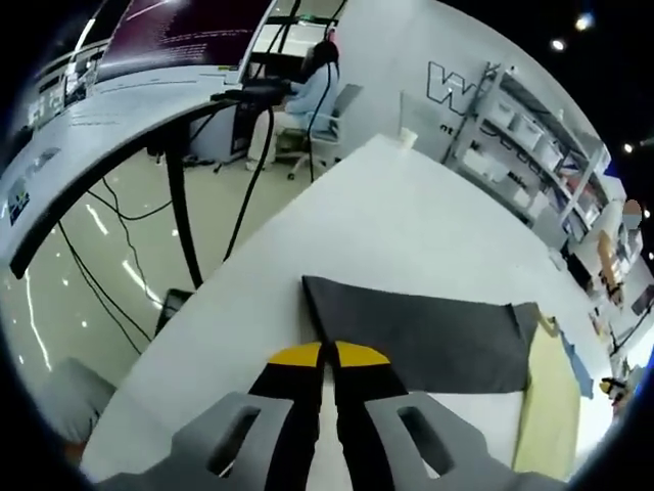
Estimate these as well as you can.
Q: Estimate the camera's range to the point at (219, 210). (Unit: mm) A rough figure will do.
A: 1372
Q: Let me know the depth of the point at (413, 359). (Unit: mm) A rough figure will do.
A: 161
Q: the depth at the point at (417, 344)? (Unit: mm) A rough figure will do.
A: 174
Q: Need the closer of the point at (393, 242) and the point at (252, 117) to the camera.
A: point at (393, 242)
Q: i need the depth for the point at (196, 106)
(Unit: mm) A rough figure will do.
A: 132
